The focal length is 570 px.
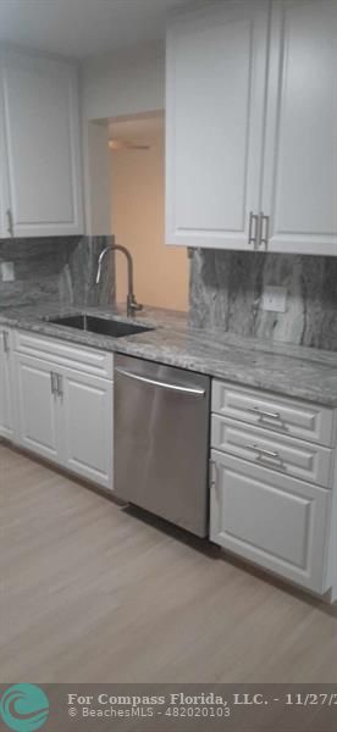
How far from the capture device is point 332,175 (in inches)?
81.2

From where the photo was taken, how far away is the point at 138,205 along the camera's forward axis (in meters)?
6.71

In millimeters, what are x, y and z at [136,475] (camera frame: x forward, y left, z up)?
(2656, 152, -513)

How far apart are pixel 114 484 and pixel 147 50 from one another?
2.22m

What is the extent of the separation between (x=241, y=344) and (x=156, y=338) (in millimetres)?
406

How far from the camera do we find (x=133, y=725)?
5.53ft

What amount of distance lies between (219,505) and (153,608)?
18.7 inches

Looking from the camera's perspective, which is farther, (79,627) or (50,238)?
(50,238)

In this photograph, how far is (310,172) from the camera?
2113 mm

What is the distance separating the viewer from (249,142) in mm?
2262

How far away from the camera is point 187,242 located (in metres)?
2.58

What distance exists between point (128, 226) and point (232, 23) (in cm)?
469

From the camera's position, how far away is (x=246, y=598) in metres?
2.21

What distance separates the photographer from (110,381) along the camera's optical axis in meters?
2.68

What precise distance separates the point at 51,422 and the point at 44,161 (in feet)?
4.82

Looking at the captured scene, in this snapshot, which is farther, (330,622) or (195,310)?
(195,310)

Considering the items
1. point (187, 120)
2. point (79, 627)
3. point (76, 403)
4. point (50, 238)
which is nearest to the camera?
point (79, 627)

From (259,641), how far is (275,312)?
139 cm

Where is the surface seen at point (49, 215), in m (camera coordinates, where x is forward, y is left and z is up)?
(3.27, 0.69, 0.87)

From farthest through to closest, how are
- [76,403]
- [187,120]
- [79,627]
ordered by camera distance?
[76,403] > [187,120] > [79,627]

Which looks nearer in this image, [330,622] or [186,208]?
[330,622]

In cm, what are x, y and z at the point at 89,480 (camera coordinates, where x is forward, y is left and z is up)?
(302, 42, -61)

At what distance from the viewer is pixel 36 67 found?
10.0 feet
